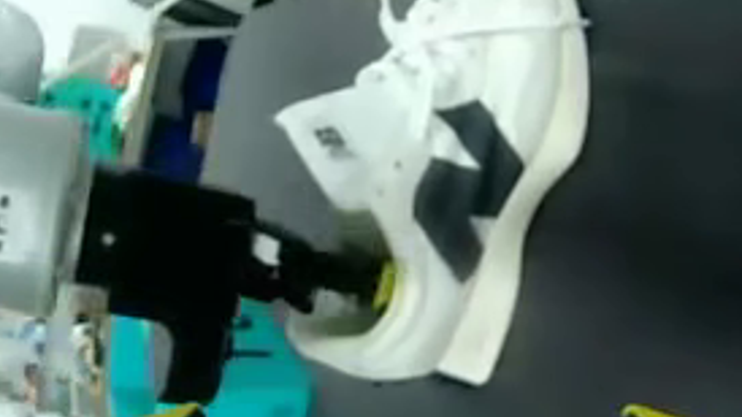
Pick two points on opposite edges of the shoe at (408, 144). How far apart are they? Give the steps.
Physical size ≈ 14.7 cm
Edge pixels: (303, 103), (542, 198)
Size in pixels = sqrt((542 - 303)^2 + (198 - 103)^2) = 257 px
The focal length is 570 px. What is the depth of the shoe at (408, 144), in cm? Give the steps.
Distance = focal length * physical size / size in pixels = 570 * 14.7 / 257 = 32.6 cm
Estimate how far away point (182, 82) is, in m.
2.817
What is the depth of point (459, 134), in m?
0.316
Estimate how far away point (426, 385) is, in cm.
40.8
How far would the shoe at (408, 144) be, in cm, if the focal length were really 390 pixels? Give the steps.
Distance = focal length * physical size / size in pixels = 390 * 14.7 / 257 = 22.3 cm
